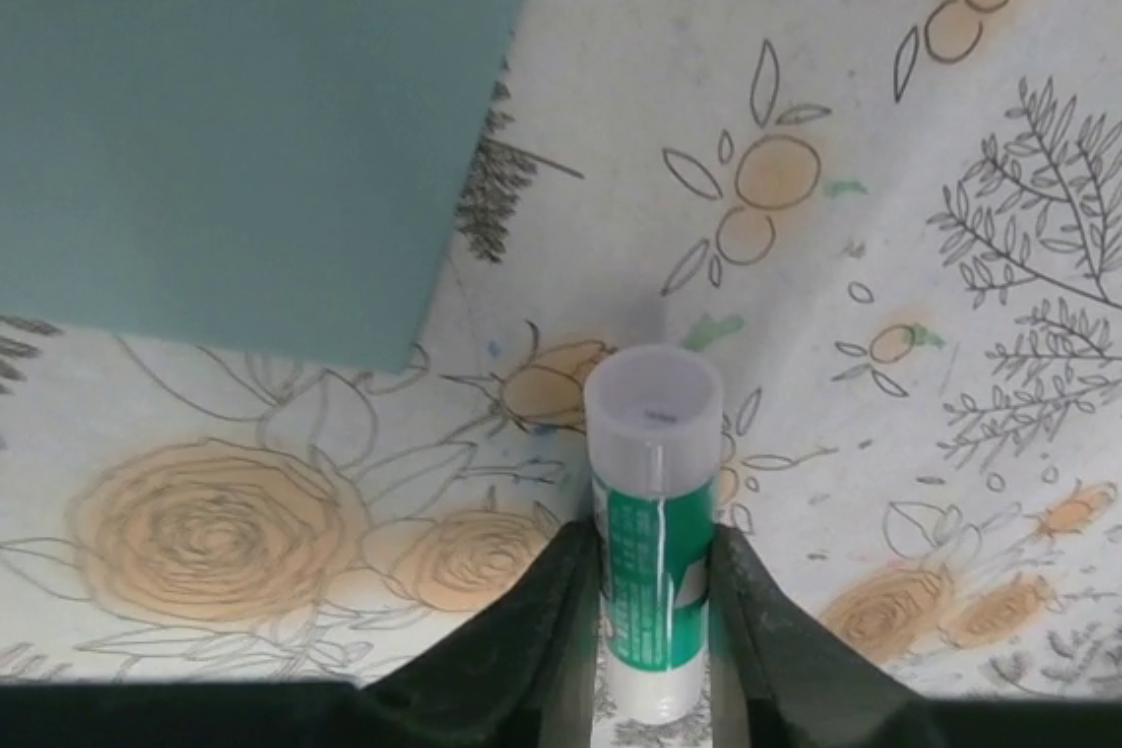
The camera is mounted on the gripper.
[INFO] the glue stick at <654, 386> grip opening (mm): 17
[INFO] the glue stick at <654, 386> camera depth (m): 0.118
